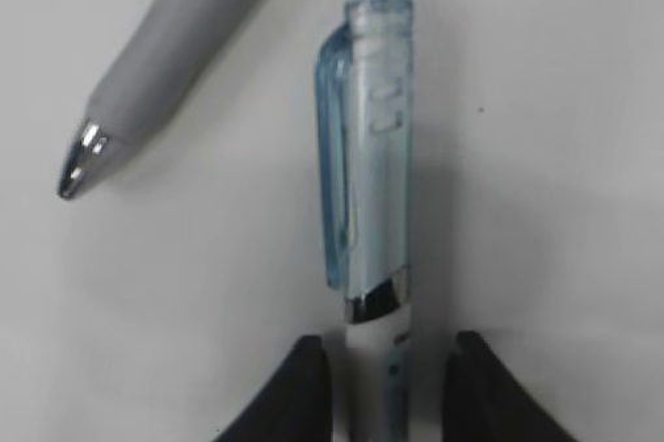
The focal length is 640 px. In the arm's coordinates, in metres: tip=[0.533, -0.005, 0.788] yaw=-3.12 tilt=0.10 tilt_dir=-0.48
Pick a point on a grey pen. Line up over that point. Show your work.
Grey pen: pixel (184, 38)
Where the gripper would land: (383, 352)
Error right in the picture ≈ -0.030 m
Error up in the picture ≈ 0.057 m
Picture right, in the arm's axes = (cos(yaw), sin(yaw)) = (cos(-3.12), sin(-3.12)) = (-1.000, -0.022)
Picture up, in the arm's axes = (-sin(yaw), cos(yaw)) = (0.022, -1.000)
Move = error right × picture right + error up × picture up = -0.030 × (-1.000, -0.022) + 0.057 × (0.022, -1.000) = (0.031, -0.056) m
New position = tip + move = (0.533, -0.005) + (0.031, -0.056) = (0.564, -0.061) m
Distance to move = √(0.031² + (-0.056)²) = 0.064 m
Lined up before the move (within 0.02 m)? 0.064 ≥ 0.02, so no
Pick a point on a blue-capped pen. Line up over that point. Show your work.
Blue-capped pen: pixel (368, 190)
Where the gripper would land: (383, 352)
Error right in the picture ≈ -0.001 m
Error up in the picture ≈ 0.035 m
Picture right, in the arm's axes = (cos(yaw), sin(yaw)) = (cos(-3.12), sin(-3.12)) = (-1.000, -0.022)
Picture up, in the arm's axes = (-sin(yaw), cos(yaw)) = (0.022, -1.000)
Move = error right × picture right + error up × picture up = -0.001 × (-1.000, -0.022) + 0.035 × (0.022, -1.000) = (0.002, -0.035) m
New position = tip + move = (0.533, -0.005) + (0.002, -0.035) = (0.535, -0.040) m
Distance to move = √(0.002² + (-0.035)²) = 0.035 m
Lined up before the move (within 0.02 m)? 0.035 ≥ 0.02, so no
